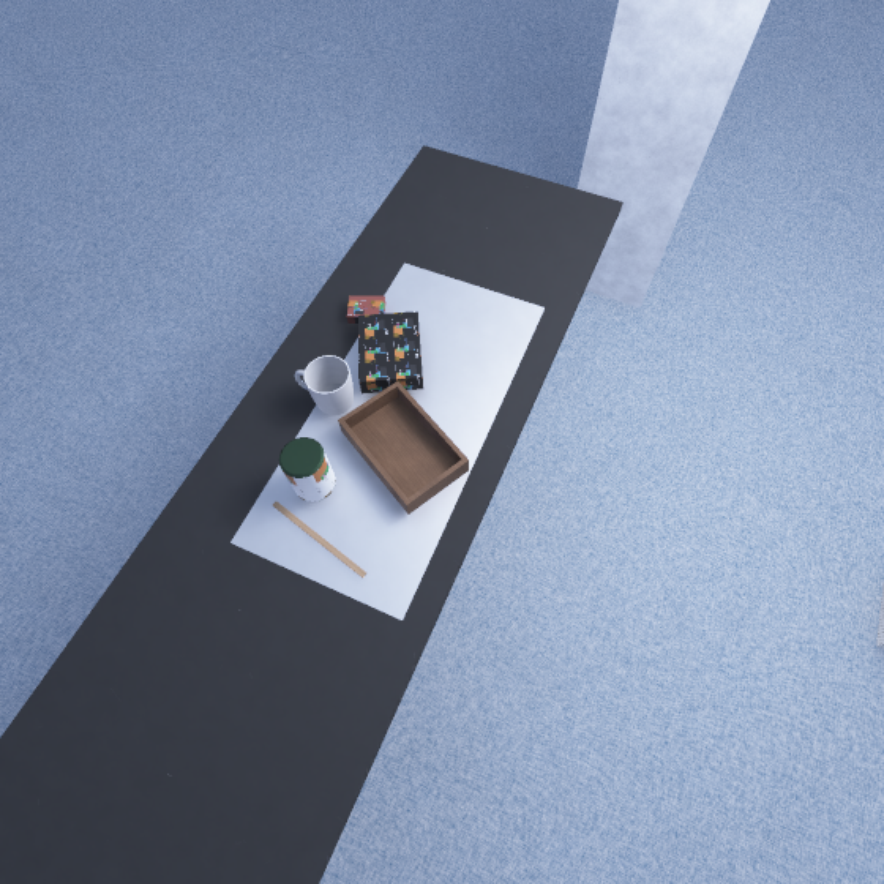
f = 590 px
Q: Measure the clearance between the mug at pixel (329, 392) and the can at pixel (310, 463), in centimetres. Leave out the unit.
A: 10
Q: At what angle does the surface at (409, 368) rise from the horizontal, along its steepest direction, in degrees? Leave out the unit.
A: 0
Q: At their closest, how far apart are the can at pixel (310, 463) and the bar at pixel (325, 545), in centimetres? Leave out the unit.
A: 3
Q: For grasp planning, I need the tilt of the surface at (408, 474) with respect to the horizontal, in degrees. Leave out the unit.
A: 0
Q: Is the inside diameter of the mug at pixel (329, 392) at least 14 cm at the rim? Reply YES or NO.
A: NO
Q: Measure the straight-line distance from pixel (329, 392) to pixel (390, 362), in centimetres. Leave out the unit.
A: 15
